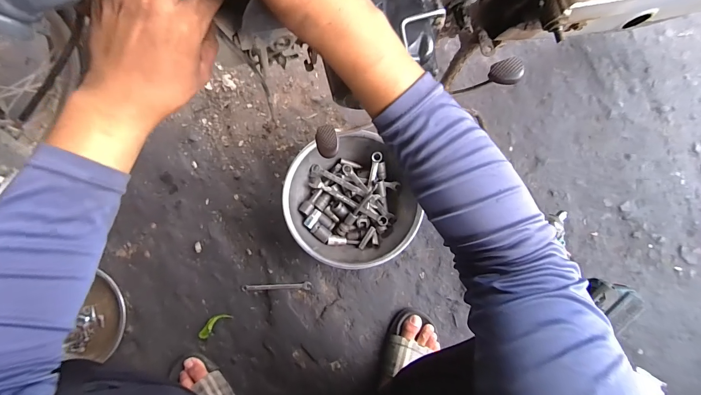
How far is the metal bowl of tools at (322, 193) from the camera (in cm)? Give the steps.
Edges: (356, 130), (355, 269)
Real size parallel to the image plane ~ 28.5 cm
Apparent size = sqrt((356 - 355)**2 + (269 - 130)**2) = 139 px
Focal length ~ 310 px
Depth = focal length * real size / apparent size = 310 * 28.5 / 139 = 63.6 cm
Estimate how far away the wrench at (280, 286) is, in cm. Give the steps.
Edges: (241, 287), (311, 285)
Real size parallel to the image plane ~ 14.8 cm
Apparent size = sqrt((311 - 241)**2 + (287 - 285)**2) = 70 px
Depth = focal length * real size / apparent size = 310 * 14.8 / 70 = 65.5 cm
